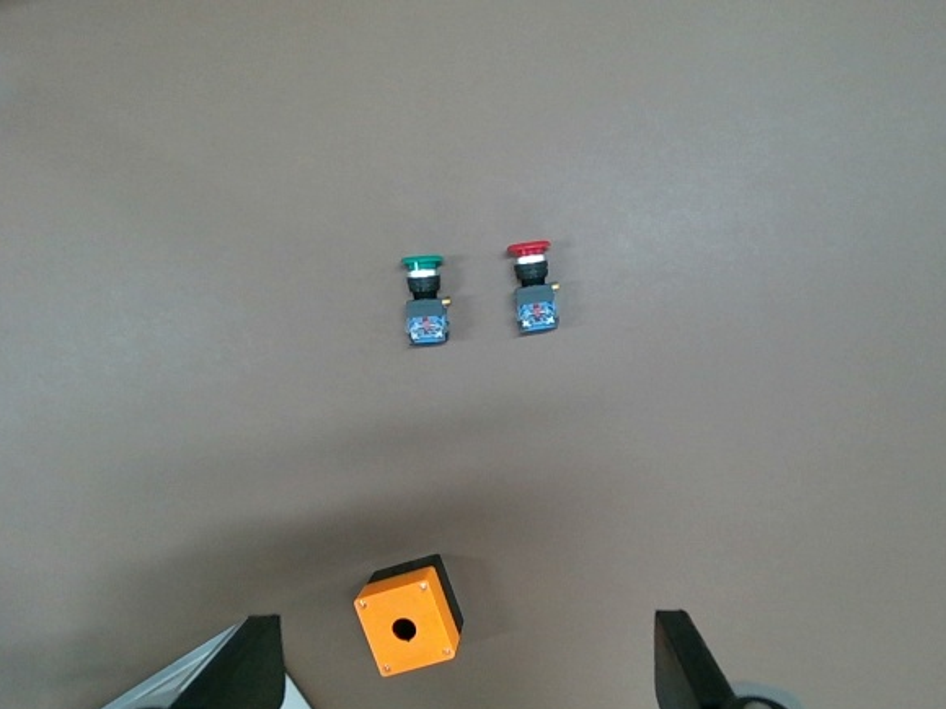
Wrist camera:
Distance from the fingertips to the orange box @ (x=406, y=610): 428 mm.
